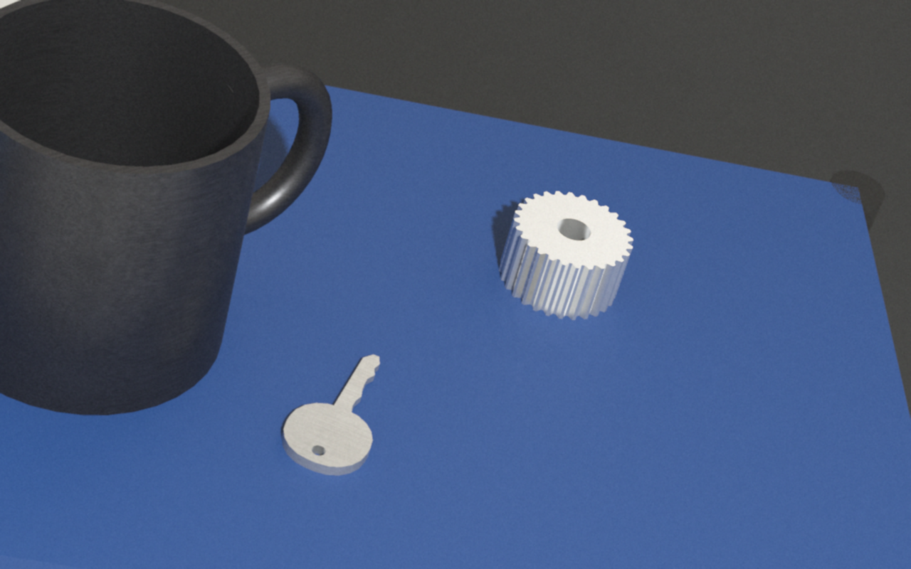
Prompt: the gear at (565, 255), width
Give it in inches.
Response: approx. 1.5 in

Prompt: In this image, which is closer: the mug at (128, 236) or the gear at (565, 255)?
Response: the mug

Prompt: Give me the range from the camera to the key at (332, 429). Give it in inches.
Response: approx. 23.8 in

Prompt: Estimate, in the real 3D scene, the distance from the key at (332, 429) to the gear at (565, 255). Give it in inches.
Response: approx. 4.0 in

